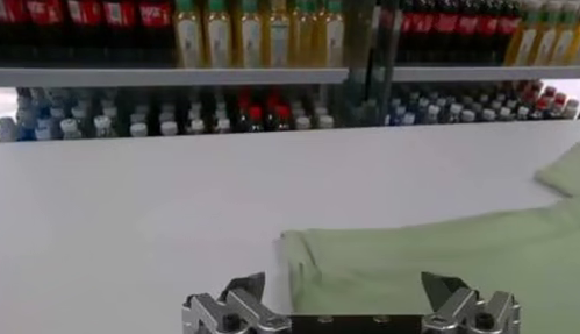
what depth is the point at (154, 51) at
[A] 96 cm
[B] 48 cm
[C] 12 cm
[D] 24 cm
[A]

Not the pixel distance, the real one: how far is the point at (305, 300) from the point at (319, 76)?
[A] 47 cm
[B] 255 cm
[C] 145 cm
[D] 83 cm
[D]

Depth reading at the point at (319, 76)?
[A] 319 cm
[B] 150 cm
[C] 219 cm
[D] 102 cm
[D]

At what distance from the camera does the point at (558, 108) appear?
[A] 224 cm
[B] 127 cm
[B]

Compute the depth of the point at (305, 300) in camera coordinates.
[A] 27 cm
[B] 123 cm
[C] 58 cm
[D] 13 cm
[A]

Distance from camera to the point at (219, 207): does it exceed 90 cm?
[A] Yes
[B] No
[B]

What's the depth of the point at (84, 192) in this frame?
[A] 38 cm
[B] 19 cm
[A]

